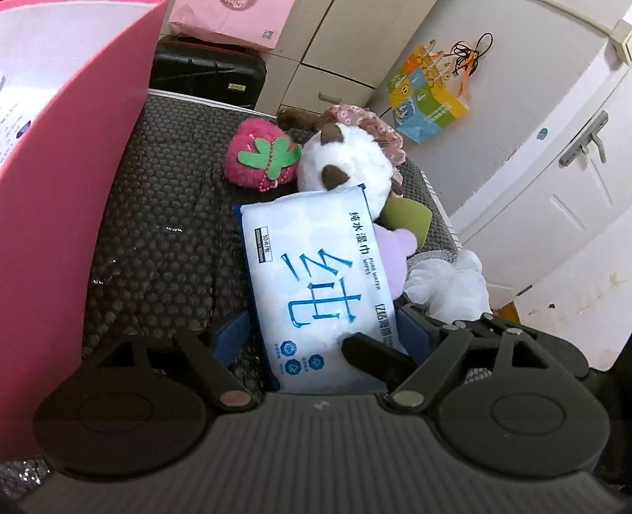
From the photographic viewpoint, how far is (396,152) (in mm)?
238

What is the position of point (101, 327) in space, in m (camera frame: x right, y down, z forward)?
(-0.114, 0.043, 0.118)

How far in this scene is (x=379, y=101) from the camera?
1063 mm

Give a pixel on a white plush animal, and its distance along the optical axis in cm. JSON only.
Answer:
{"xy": [348, 166], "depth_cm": 19.8}

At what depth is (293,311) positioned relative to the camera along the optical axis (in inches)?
5.83

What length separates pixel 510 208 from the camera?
0.733 meters

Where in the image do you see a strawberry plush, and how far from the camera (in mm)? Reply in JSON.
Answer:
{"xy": [257, 156], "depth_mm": 201}

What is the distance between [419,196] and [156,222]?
0.297 meters

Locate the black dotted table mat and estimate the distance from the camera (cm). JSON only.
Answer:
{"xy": [158, 237], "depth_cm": 16.5}

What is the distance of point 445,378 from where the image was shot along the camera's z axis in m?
0.069

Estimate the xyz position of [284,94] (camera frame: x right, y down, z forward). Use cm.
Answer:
(-13.0, -56.2, 100.2)

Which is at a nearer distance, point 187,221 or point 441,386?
point 441,386

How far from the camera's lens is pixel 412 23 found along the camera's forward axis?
32.35 inches

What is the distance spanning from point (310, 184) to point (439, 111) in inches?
26.63

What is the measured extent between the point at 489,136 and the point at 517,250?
1.708ft

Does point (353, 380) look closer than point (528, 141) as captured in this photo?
Yes

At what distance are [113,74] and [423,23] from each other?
3.857 ft

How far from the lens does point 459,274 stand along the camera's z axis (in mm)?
188

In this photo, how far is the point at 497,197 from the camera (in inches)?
27.09

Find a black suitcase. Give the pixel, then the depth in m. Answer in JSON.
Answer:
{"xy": [205, 75], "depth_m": 0.638}

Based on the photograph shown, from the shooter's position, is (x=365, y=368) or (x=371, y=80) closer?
(x=365, y=368)

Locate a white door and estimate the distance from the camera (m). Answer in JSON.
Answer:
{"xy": [553, 178], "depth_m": 0.636}
